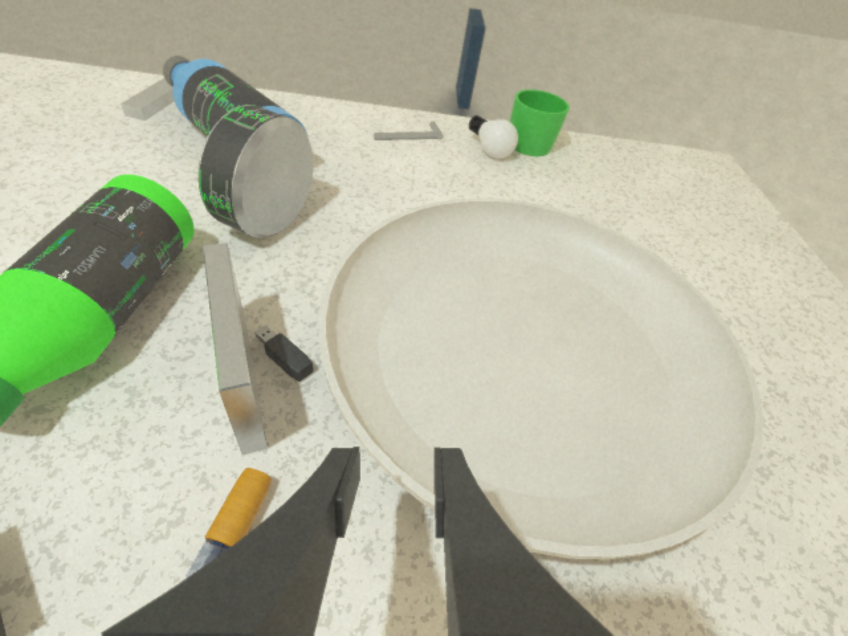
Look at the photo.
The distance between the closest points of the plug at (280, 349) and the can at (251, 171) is 0.076 m.
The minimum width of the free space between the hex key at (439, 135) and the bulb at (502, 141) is 0.027 m.
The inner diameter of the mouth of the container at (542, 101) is 0.051 m.
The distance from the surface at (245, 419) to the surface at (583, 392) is 0.190 m.
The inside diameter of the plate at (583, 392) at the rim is 0.247 m.
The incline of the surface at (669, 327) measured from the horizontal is 29°.
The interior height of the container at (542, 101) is 0.040 m.
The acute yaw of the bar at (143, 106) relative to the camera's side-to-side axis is 78°.
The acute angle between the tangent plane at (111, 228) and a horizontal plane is 26°.
